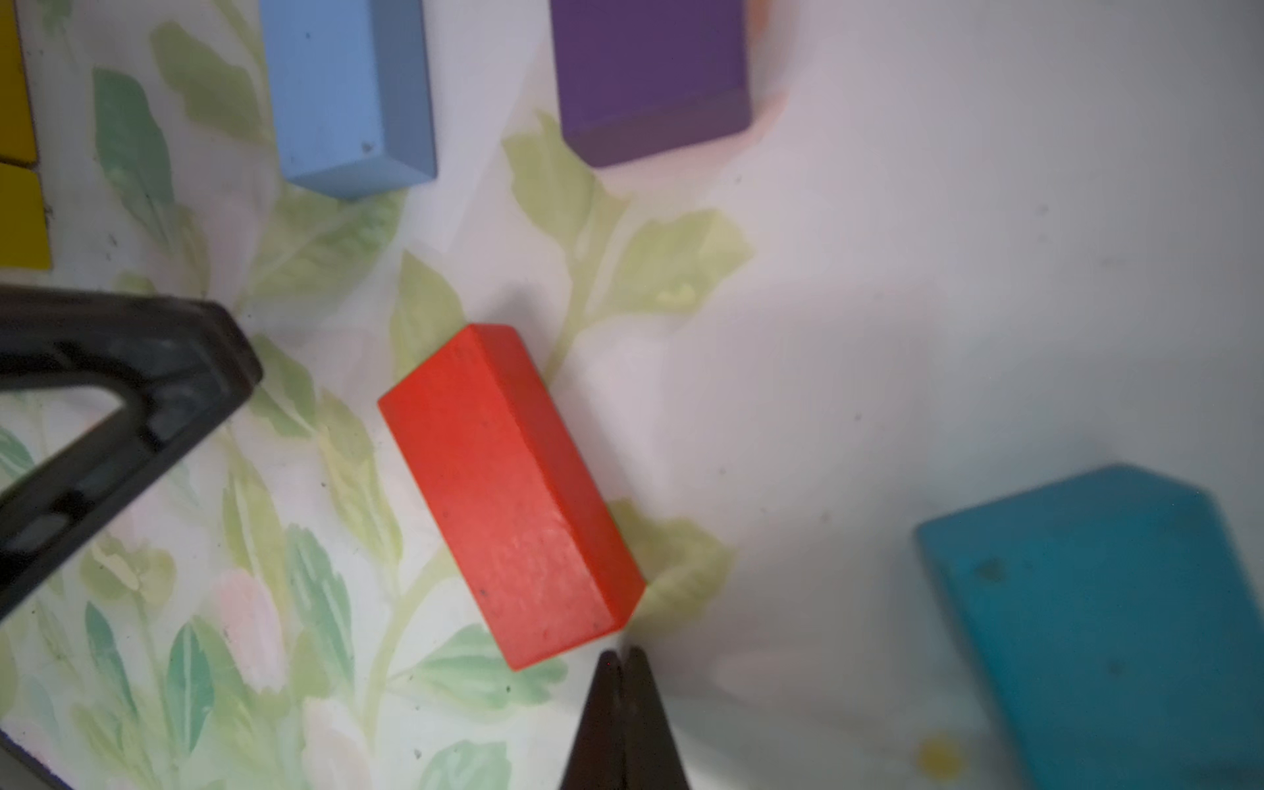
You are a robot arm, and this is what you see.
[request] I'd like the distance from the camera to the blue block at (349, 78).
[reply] 3.3 inches
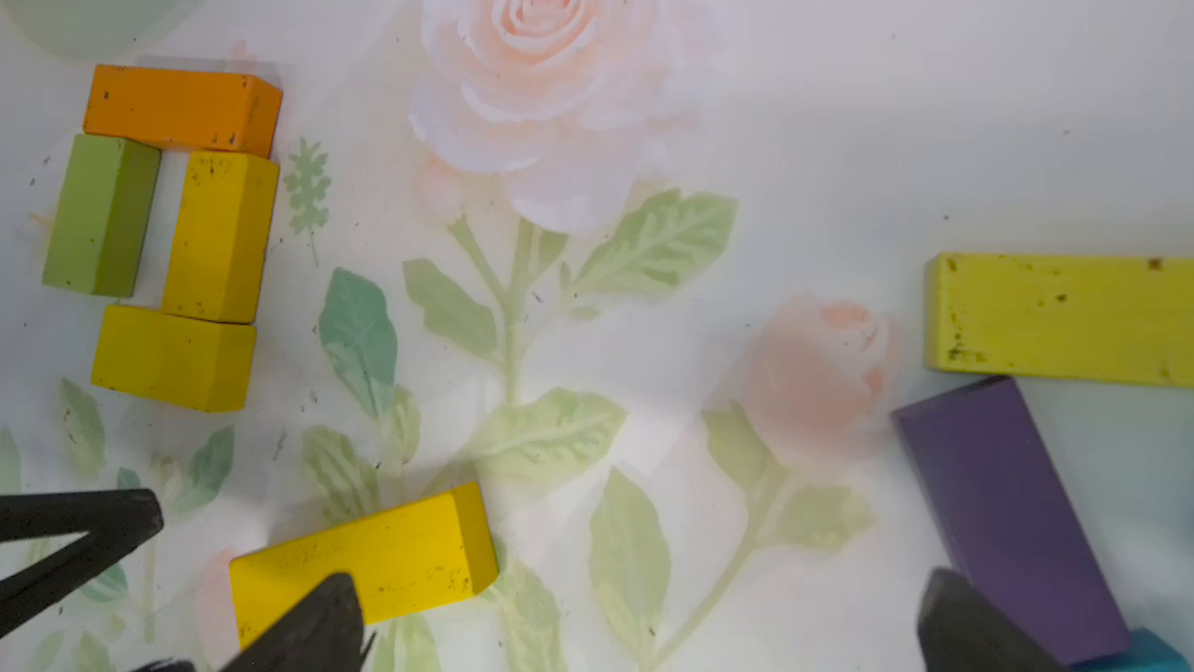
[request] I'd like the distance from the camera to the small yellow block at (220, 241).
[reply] 8.3 inches
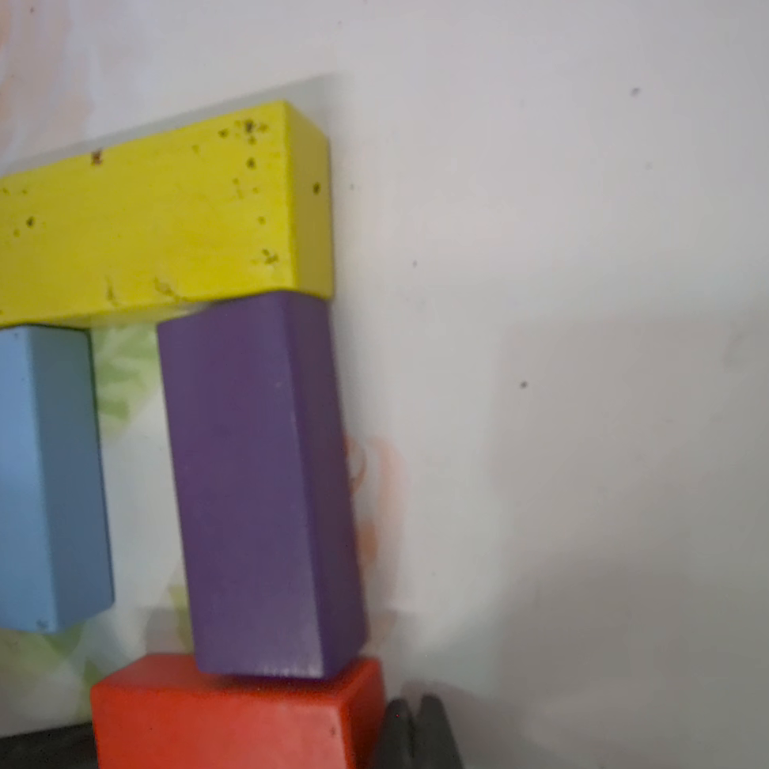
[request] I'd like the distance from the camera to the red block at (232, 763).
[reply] 3.8 inches
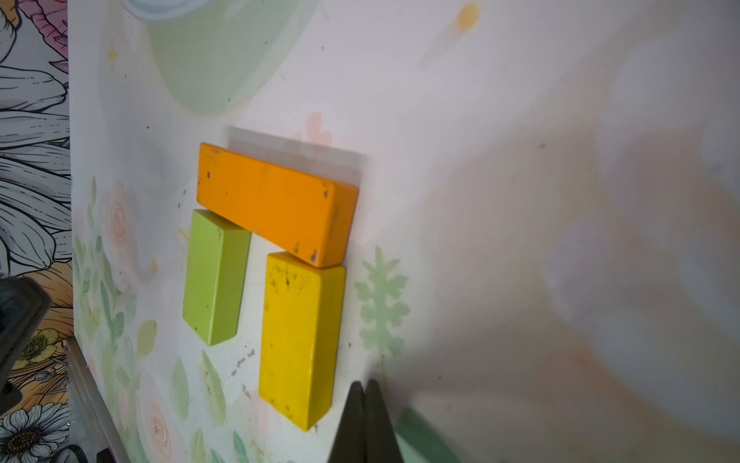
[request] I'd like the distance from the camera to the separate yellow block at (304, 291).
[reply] 3.7 inches
